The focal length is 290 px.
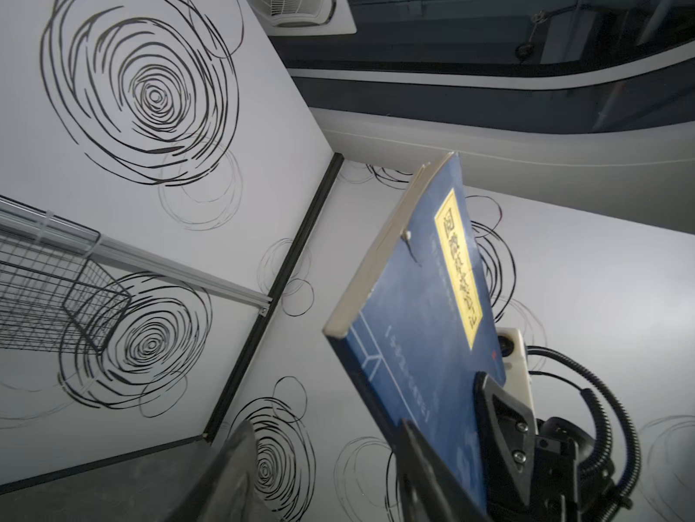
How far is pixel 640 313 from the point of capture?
629 millimetres

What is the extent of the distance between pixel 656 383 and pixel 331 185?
2.913 feet

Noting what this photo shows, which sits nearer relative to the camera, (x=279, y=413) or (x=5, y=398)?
(x=5, y=398)

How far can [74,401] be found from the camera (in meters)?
0.532

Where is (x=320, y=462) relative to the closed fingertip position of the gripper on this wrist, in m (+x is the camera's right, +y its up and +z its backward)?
(-0.066, -0.442, -0.659)

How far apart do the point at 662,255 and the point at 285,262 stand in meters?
0.905

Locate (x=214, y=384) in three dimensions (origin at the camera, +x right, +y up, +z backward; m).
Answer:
(-0.404, -0.350, -0.847)

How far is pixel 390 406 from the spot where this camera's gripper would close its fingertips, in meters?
0.023

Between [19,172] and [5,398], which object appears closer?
[19,172]

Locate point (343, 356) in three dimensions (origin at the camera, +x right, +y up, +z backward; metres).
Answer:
(-0.001, -0.026, -0.084)

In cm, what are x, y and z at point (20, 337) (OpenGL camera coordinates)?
(-54.1, -11.7, -43.9)

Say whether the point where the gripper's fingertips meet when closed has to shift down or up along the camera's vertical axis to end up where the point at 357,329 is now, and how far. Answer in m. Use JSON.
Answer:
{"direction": "up", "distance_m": 0.034}

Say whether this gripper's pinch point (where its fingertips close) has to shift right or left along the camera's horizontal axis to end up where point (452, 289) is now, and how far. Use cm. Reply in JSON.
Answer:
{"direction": "right", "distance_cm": 6.2}

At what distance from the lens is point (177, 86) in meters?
0.516

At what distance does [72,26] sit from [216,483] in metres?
0.597

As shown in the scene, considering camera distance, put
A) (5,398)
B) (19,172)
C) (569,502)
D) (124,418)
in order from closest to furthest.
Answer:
(569,502), (19,172), (5,398), (124,418)

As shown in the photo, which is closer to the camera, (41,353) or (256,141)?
(41,353)

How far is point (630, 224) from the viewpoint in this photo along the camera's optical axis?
68.0 cm

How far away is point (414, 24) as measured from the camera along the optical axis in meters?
2.124

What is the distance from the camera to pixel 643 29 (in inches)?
63.12

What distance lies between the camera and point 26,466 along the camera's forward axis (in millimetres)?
485

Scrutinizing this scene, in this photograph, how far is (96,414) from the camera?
0.573 meters

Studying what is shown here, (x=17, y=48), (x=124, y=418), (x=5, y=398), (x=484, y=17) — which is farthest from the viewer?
(x=484, y=17)

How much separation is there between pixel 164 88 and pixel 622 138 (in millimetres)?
2329

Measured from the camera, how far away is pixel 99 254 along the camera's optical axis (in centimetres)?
46.6

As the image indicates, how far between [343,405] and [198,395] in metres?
0.420

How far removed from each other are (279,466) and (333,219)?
2.282 feet
